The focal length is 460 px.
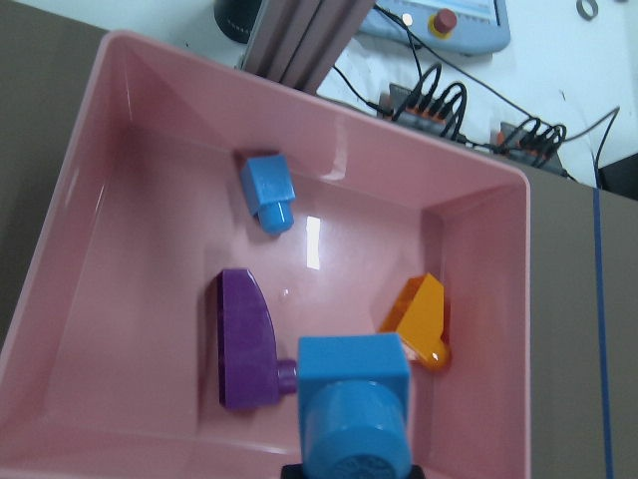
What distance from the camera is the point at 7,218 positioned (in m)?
0.324

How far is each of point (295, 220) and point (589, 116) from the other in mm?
599

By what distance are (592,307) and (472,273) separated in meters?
0.200

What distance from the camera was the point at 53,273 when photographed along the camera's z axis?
26.3 cm

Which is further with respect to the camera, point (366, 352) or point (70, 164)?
point (70, 164)

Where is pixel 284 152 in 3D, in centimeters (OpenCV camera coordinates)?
(-2.9, -7.5, 38.4)

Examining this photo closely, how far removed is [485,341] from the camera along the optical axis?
0.373 m

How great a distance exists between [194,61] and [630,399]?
21.38 inches

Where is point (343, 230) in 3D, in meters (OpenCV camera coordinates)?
(0.021, -0.011, 0.416)

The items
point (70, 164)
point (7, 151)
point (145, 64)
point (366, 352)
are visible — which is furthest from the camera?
point (7, 151)

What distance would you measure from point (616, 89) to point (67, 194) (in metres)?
0.869

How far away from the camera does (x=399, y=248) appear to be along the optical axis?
1.420 ft

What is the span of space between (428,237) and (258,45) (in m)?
0.231

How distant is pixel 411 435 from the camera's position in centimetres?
39.4

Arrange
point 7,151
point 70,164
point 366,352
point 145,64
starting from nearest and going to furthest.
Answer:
point 366,352
point 70,164
point 145,64
point 7,151

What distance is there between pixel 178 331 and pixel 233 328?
47 mm

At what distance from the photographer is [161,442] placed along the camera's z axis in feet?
1.030

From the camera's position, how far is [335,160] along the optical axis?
0.386 meters

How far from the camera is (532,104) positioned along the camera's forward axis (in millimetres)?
702

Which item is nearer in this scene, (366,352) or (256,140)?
(366,352)

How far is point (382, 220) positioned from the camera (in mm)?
433

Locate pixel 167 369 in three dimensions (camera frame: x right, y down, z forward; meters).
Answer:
(-0.110, 0.093, 0.338)

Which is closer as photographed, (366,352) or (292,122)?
(366,352)
